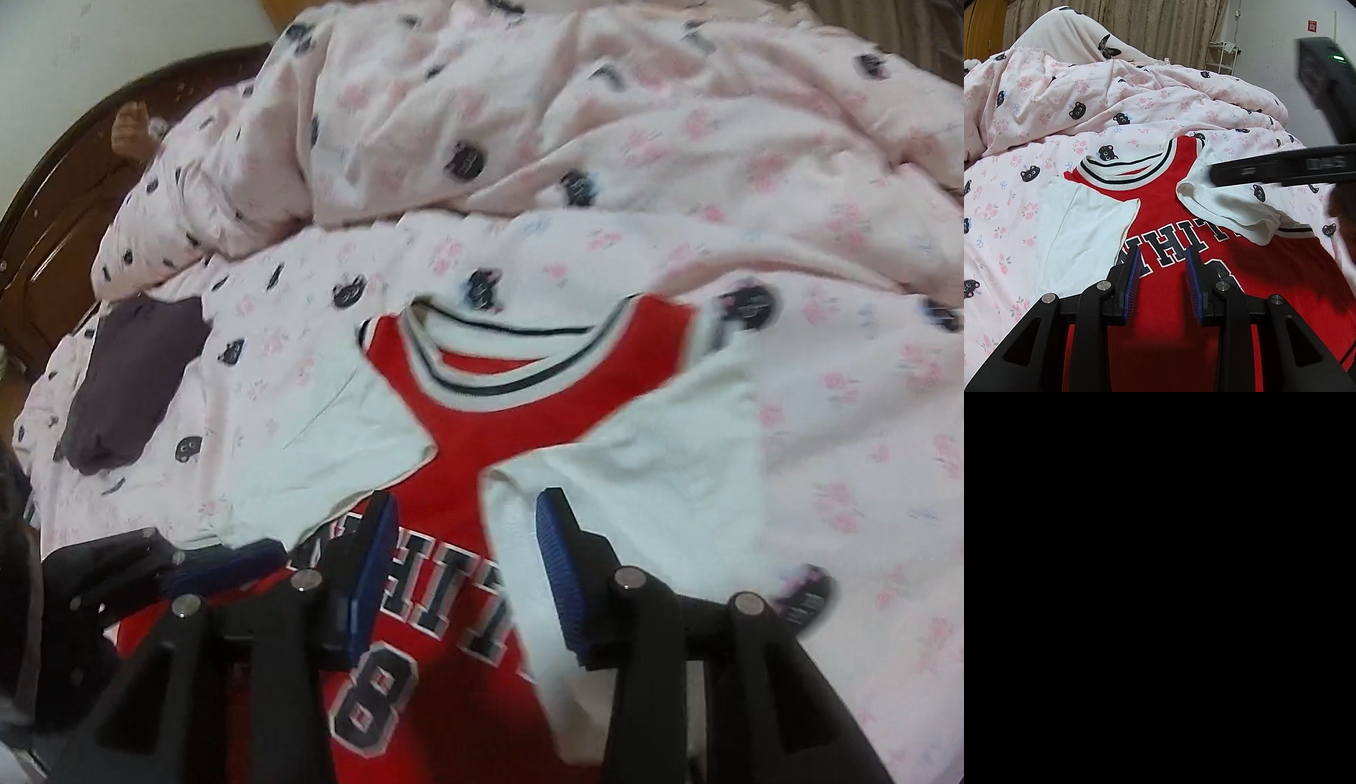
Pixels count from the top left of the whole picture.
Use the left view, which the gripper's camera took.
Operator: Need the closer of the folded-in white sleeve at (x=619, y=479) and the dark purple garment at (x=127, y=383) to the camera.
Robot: folded-in white sleeve
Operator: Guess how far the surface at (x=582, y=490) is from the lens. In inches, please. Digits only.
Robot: 6.3
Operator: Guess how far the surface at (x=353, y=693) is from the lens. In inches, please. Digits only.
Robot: 5.2
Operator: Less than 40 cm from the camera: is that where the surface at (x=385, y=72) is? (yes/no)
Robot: yes
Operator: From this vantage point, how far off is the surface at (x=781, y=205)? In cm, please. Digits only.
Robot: 16.7
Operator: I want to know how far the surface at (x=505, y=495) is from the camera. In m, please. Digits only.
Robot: 0.172
